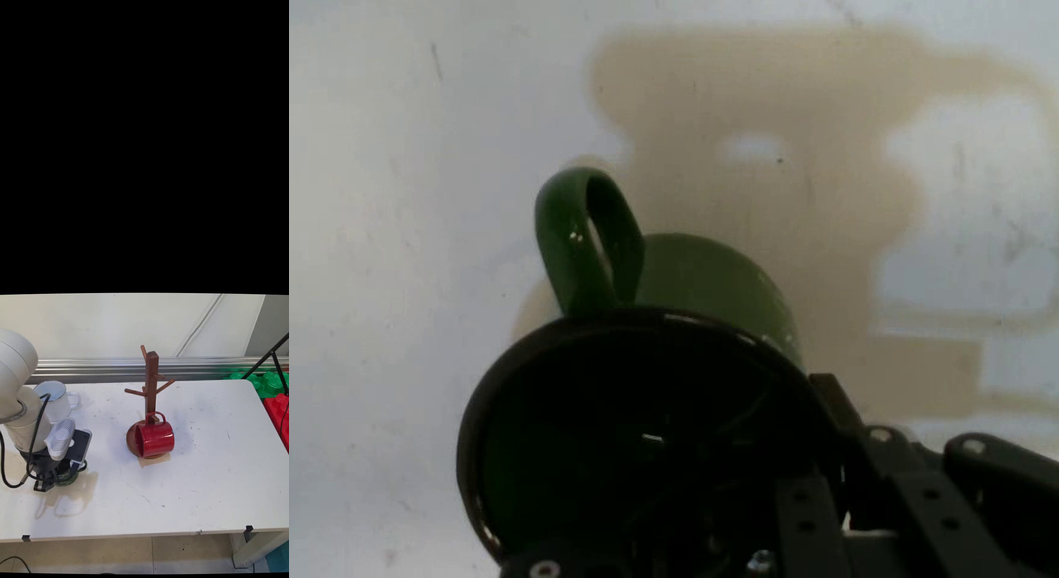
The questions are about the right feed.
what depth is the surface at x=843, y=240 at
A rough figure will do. 223 millimeters
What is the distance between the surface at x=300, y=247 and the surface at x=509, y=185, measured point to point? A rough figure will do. 75 millimeters
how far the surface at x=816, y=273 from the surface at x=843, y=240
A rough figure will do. 14 millimeters
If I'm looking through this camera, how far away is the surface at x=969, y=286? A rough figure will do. 225 millimeters
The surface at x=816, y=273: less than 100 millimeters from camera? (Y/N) N
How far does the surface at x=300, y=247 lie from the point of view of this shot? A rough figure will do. 242 millimeters
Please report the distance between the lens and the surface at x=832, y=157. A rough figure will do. 215 millimeters
